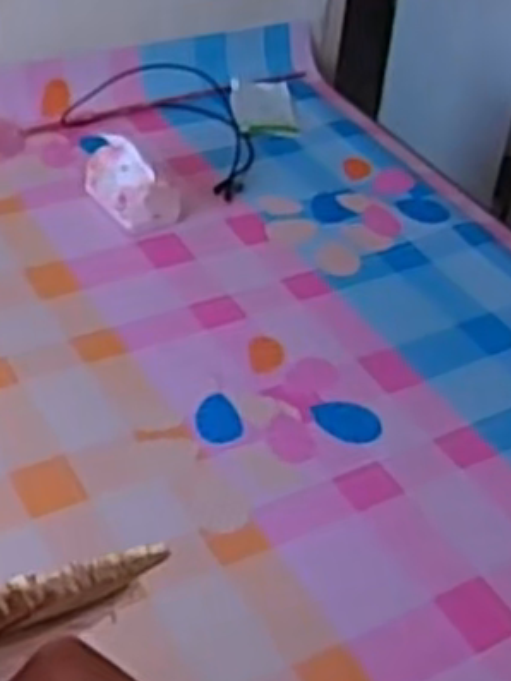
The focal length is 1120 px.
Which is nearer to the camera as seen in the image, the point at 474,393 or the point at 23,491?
the point at 23,491

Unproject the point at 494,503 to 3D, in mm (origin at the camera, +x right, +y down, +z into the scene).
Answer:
(267, 181, 1253)

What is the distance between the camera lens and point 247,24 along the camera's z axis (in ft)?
6.10

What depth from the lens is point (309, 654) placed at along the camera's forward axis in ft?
3.64

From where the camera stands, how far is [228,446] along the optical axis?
1291 mm

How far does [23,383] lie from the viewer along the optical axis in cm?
136.2

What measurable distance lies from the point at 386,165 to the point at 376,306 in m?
0.36

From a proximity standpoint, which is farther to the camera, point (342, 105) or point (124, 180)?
point (342, 105)

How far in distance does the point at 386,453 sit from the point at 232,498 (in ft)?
0.65

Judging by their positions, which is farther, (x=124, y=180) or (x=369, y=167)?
(x=369, y=167)

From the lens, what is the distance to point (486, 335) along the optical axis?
1.44 meters

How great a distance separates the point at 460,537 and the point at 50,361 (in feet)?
1.77

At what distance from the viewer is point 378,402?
4.506 feet

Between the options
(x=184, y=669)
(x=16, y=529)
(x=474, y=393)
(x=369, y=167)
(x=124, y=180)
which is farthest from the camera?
(x=369, y=167)

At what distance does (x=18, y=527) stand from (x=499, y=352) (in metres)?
0.63

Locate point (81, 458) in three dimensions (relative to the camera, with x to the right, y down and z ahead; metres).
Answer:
(-0.193, 0.130, 1.274)

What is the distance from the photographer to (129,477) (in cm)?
125.7

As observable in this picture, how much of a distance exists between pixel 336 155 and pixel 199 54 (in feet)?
0.97

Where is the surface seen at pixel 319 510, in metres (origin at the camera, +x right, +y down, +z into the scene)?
(0.069, 0.181, 1.214)

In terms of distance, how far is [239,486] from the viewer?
48.61 inches

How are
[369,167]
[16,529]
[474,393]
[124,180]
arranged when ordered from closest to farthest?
[16,529]
[474,393]
[124,180]
[369,167]

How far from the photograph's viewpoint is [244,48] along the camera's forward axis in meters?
1.87

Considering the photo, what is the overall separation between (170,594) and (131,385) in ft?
0.99
